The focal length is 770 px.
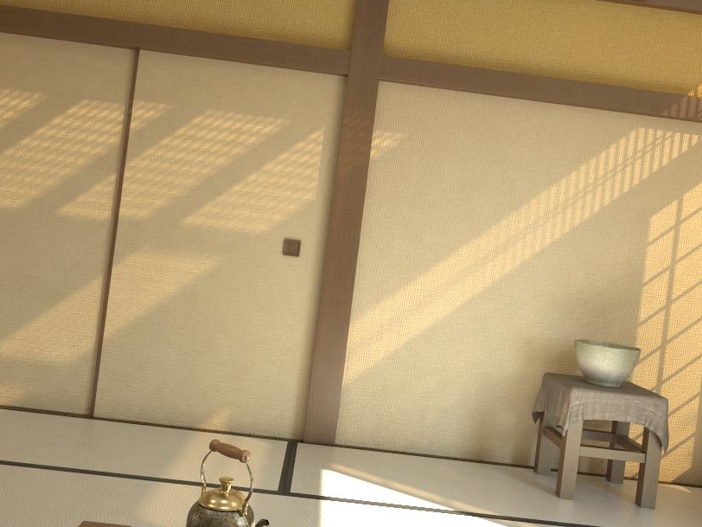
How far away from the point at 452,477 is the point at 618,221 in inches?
73.7

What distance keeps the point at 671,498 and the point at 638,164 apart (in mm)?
1972

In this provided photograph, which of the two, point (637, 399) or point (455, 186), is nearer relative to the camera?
point (637, 399)

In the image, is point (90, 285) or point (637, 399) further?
point (90, 285)

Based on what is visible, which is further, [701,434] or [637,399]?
[701,434]

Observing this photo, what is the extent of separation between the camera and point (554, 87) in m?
4.63

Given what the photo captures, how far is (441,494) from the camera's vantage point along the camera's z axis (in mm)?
3902

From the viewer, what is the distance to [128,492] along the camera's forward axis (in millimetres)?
3379

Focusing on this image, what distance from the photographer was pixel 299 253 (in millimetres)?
4665

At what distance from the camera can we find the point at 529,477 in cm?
444

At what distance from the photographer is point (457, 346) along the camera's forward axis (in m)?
4.71

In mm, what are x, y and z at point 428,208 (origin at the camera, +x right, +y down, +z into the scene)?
(474, -334, 4687)

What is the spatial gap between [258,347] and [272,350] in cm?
9

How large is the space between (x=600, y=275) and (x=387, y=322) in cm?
135

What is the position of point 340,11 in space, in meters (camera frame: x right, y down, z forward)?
(-0.07, -1.54, 4.65)

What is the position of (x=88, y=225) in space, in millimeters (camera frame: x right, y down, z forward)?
(-1591, -232, 4656)

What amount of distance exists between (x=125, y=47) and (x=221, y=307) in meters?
1.67

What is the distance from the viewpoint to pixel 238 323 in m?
4.67

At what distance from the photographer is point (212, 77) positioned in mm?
4638

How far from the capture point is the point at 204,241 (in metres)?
4.66

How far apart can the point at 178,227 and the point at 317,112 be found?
1094 mm
